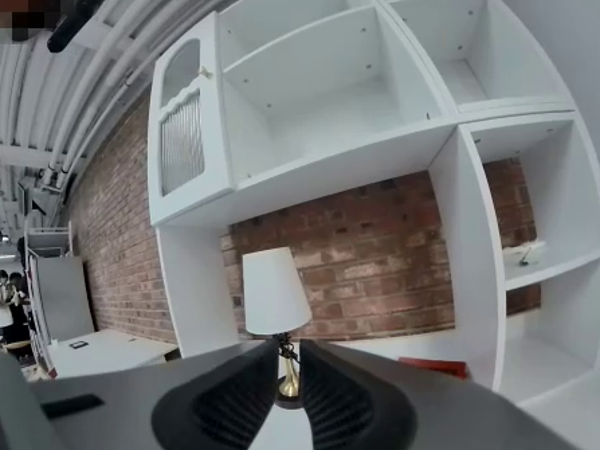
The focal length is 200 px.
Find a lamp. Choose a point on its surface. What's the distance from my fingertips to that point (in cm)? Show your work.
Where the fingertips would meet: pixel (277, 334), depth ≈ 10.7 cm
Lamp: pixel (275, 300), depth ≈ 40.8 cm
Ahead = object depth - fingertip depth = 40.8 - 10.7 = 30.1 cm
Right of the fingertips ≈ -2.1 cm
Down from the fingertips ≈ 7.3 cm
Distance = sqrt(ahead^2 + right^2 + down^2) = sqrt(30.1^2 + (-2.1)^2 + 7.3^2) = 31.0 cm
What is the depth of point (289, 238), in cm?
68.6
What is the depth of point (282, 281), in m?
0.424
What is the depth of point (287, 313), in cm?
40.6
